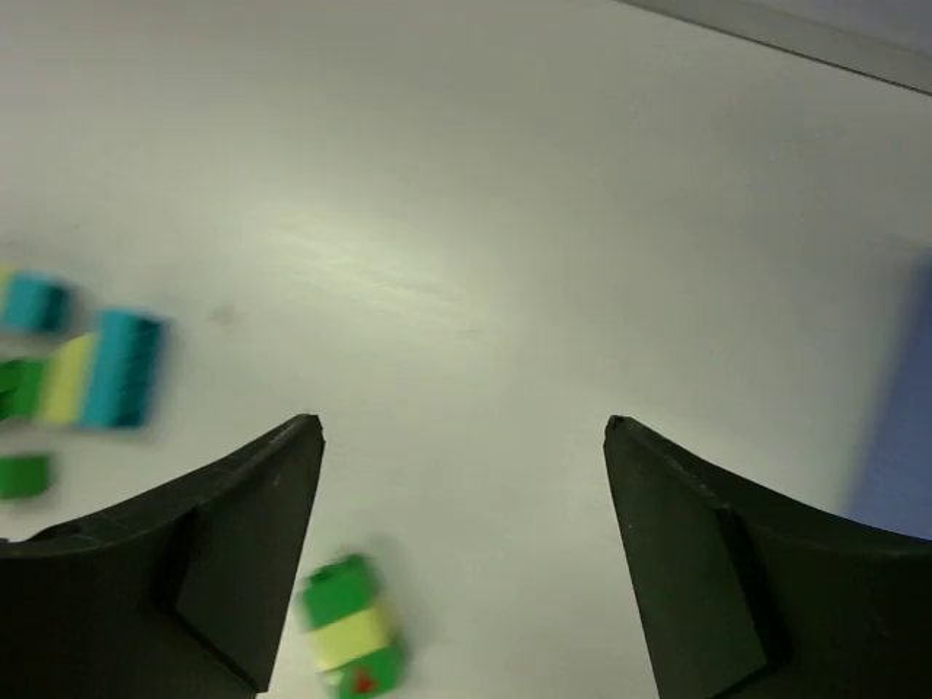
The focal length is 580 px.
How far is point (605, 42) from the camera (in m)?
0.33
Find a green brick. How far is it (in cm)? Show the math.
Position in the image: (24, 474)
Edges: (25, 455), (25, 497)
Size in the image = 497 − 455 = 42 px
Real size ≈ 2.3 cm
Distance = focal length × real size / size in the image = 580 × 2.3 / 42 = 31.8 cm
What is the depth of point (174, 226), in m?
0.33
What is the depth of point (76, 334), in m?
0.33
